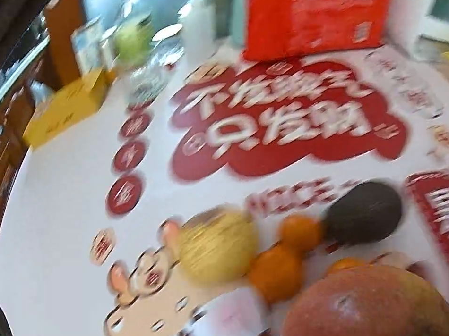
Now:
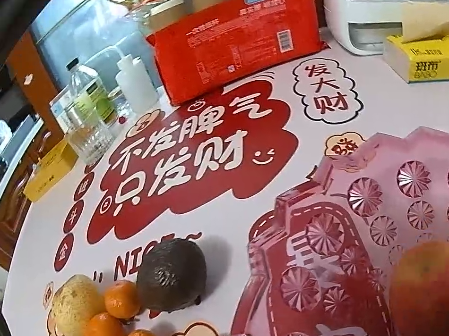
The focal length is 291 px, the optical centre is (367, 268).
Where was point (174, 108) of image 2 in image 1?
[248, 65]
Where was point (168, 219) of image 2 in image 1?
[309, 166]
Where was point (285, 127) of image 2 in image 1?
[390, 109]
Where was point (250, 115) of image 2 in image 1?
[351, 91]
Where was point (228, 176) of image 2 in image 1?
[358, 140]
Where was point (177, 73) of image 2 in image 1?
[269, 32]
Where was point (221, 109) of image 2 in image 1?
[316, 78]
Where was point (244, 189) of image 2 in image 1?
[381, 154]
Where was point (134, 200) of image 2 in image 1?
[246, 144]
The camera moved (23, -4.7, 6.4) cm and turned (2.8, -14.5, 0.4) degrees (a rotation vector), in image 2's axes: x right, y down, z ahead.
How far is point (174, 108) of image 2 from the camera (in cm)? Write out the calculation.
Same point in image 1: (248, 65)
Lens distortion: too large to triangulate
Estimated depth ≈ 36.1 cm
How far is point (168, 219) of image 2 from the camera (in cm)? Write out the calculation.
Same point in image 1: (309, 166)
Lens distortion: too large to triangulate
Estimated depth ≈ 25.7 cm
